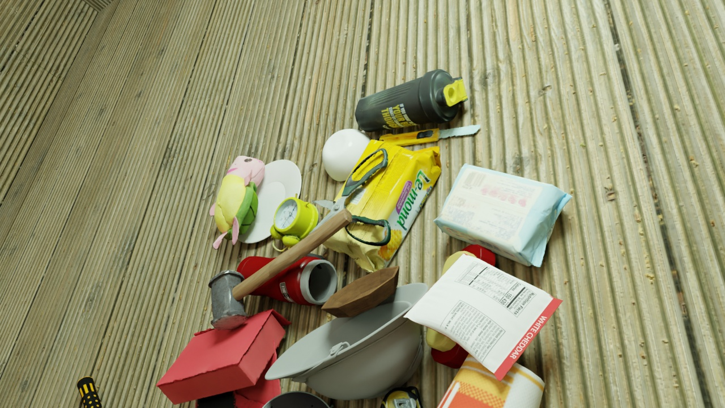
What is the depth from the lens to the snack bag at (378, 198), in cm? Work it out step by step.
Opposite edges: (437, 146), (361, 268)
Actual span across the line of sight ≈ 25.5 cm
Span in pixels = √((437 − 361)² + (268 − 146)²) = 144 px
Focal length ≈ 520 px
Distance from the camera = focal length × actual span ÷ span in pixels = 520 × 25.5 ÷ 144 = 92.1 cm
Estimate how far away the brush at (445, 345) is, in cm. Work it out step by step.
Opposite edges: (477, 244), (441, 364)
Actual span across the line of sight ≈ 17.4 cm
Span in pixels = √((477 − 441)² + (364 − 244)²) = 125 px
Distance from the camera = focal length × actual span ÷ span in pixels = 520 × 17.4 ÷ 125 = 72.4 cm
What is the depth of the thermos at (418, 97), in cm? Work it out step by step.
Opposite edges: (357, 123), (464, 87)
Actual span across the line of sight ≈ 21.2 cm
Span in pixels = √((464 − 357)² + (123 − 87)²) = 113 px
Distance from the camera = focal length × actual span ÷ span in pixels = 520 × 21.2 ÷ 113 = 97.6 cm
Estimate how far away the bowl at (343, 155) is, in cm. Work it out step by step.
Opposite edges: (358, 130), (330, 177)
Actual span across the line of sight ≈ 11.1 cm
Span in pixels = √((358 − 330)² + (177 − 130)²) = 55 px
Distance from the camera = focal length × actual span ÷ span in pixels = 520 × 11.1 ÷ 55 = 104.9 cm
